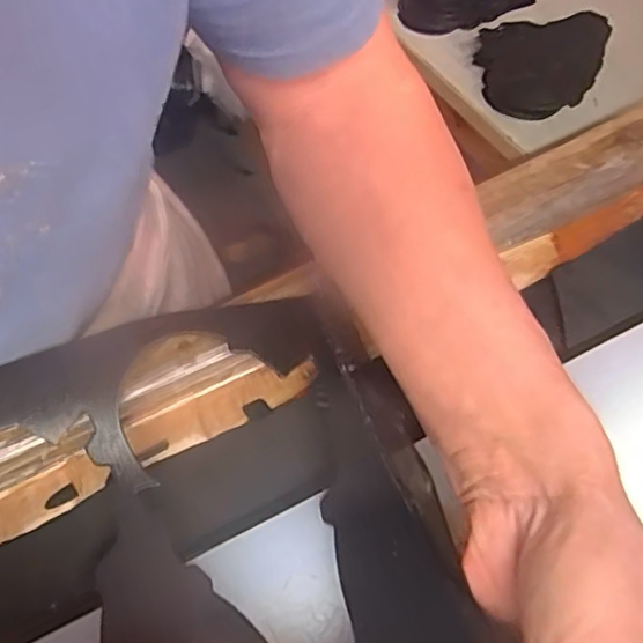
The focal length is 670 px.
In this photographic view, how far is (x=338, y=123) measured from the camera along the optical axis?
31.3 cm

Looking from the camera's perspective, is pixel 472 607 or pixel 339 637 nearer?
pixel 472 607

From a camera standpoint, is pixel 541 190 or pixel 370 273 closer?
pixel 370 273

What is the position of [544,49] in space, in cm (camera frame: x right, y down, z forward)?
(23.3, -28.7, 70.0)

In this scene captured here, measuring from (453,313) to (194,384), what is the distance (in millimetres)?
152

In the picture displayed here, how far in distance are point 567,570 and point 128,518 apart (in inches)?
7.27

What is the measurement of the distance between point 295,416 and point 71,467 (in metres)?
0.120

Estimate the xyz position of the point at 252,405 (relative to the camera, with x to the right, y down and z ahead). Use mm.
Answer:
(-37, 44, 363)

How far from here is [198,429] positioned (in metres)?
0.361

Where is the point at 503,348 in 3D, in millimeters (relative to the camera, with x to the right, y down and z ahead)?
(72, 10, 275)

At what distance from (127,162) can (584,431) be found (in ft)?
0.684

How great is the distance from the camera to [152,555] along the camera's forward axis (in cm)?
29.7

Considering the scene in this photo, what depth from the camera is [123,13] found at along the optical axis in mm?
222

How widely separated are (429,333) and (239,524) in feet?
0.403

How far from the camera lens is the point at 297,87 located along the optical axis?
1.040 feet

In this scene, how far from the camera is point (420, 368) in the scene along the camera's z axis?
286mm

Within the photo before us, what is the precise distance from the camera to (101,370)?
31.7cm

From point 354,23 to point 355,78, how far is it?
1.18 inches

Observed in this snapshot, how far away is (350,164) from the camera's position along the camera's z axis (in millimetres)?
307

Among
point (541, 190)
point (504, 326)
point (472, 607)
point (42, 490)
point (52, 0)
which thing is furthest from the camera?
point (541, 190)

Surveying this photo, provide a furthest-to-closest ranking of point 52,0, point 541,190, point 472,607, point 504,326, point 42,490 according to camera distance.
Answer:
1. point 541,190
2. point 42,490
3. point 504,326
4. point 472,607
5. point 52,0

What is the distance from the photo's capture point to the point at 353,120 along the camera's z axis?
31.1 cm

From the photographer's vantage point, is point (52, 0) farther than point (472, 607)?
No
